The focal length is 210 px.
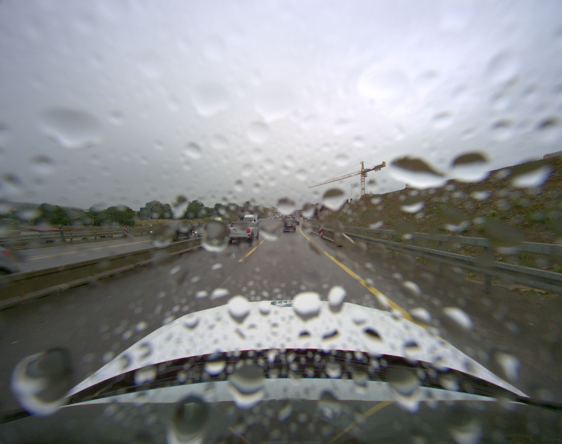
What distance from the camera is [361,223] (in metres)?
23.4

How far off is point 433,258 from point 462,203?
11064mm

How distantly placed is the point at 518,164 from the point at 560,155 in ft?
5.60

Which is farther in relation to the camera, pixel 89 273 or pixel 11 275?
pixel 89 273

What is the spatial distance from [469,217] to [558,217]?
11.0 feet

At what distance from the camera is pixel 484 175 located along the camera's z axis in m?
15.4

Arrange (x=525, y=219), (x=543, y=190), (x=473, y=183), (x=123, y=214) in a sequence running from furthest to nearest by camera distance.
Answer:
(x=123, y=214) → (x=473, y=183) → (x=543, y=190) → (x=525, y=219)

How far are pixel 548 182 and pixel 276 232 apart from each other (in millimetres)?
21583

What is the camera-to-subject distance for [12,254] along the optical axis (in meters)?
4.68

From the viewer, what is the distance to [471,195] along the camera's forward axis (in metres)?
14.0

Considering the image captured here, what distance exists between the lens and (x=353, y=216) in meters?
29.8

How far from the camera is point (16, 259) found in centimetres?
472

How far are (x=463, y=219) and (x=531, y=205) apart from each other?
110 inches

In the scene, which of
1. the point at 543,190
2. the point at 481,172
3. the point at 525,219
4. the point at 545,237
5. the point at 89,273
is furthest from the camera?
the point at 481,172

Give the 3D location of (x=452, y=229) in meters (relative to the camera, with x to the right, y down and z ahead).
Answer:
(9.16, 0.45, 11.51)

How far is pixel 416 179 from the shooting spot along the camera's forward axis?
2976 centimetres

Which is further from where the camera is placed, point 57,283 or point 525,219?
point 525,219

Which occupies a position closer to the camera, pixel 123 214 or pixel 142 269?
pixel 142 269

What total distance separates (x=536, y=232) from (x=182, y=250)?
1467 cm

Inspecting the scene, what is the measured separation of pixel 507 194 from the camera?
37.6ft

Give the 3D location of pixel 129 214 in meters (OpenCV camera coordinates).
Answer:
(-16.46, -0.68, 22.23)

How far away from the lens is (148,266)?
7724 millimetres

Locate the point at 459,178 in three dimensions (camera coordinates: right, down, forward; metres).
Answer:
(14.78, -3.52, 17.81)
